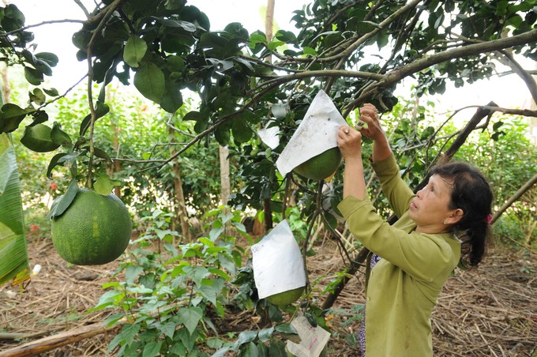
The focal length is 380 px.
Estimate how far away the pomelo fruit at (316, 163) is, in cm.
102.9
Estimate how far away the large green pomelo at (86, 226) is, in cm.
90.9
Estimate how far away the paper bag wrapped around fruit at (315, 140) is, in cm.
101.8
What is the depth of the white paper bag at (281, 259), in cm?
111.1
